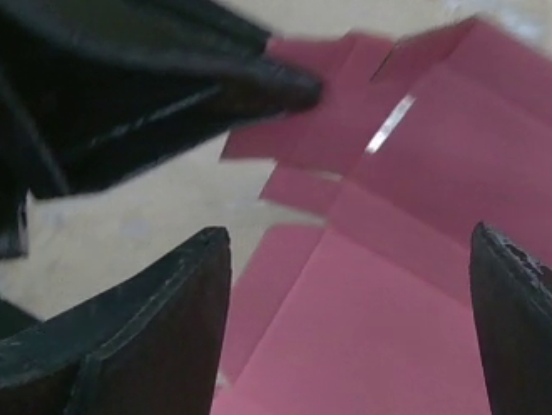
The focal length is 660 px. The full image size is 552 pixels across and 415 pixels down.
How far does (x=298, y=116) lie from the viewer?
0.220 metres

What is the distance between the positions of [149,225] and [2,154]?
0.224 metres

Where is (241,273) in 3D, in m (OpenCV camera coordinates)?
(-0.017, 0.035, 0.358)

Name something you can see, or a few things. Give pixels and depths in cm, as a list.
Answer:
- pink sheet (541, 169): 21.2 cm

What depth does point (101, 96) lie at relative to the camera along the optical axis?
0.172m

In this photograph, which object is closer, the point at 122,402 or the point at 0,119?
the point at 122,402

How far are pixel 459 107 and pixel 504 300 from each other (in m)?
0.108

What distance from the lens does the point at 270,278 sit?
345 millimetres

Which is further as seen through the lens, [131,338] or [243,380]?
[243,380]

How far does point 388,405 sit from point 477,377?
44mm

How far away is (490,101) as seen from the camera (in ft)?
0.649

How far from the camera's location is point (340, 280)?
0.327 meters

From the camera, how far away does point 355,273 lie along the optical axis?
324 millimetres

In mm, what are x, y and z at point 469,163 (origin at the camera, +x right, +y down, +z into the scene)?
(68, -15, 225)

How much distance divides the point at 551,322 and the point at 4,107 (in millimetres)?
117

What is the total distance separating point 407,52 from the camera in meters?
0.189

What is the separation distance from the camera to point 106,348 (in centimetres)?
8.4

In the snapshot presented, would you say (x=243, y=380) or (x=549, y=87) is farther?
(x=243, y=380)
